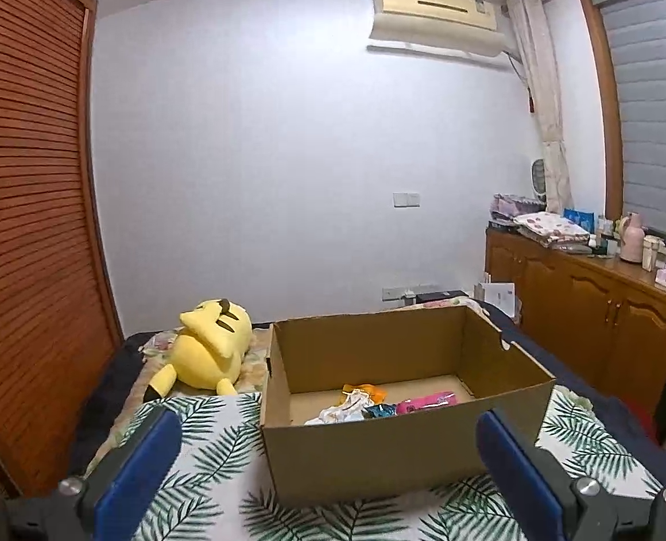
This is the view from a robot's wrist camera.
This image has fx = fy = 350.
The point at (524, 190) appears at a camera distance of 225 centimeters.
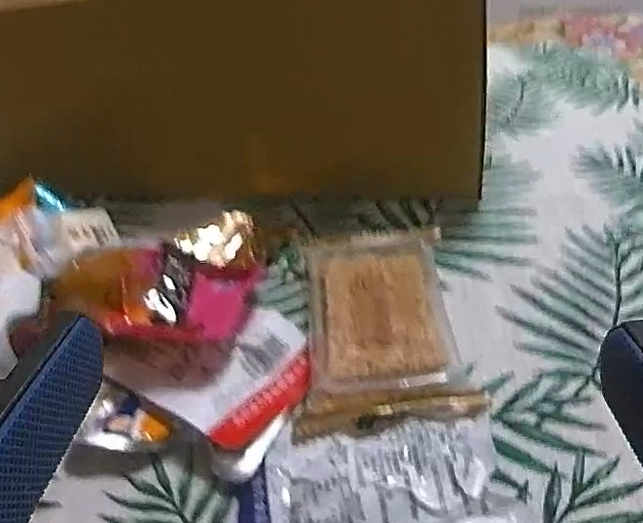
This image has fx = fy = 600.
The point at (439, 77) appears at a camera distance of 26 centimeters.
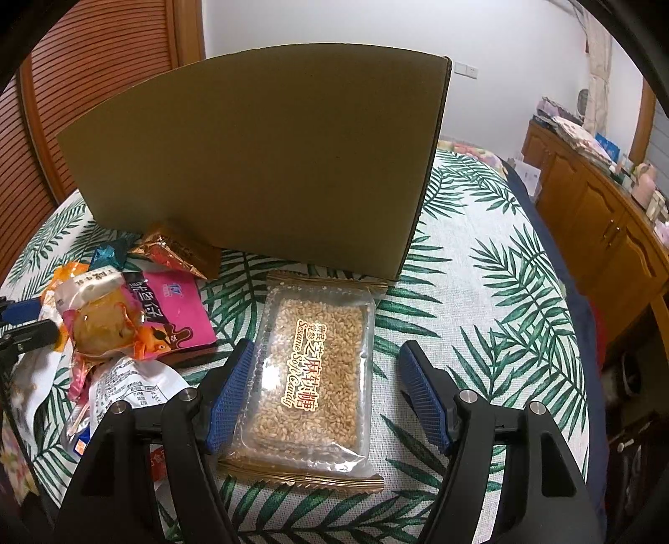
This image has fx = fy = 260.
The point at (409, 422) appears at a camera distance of 10 centimeters.
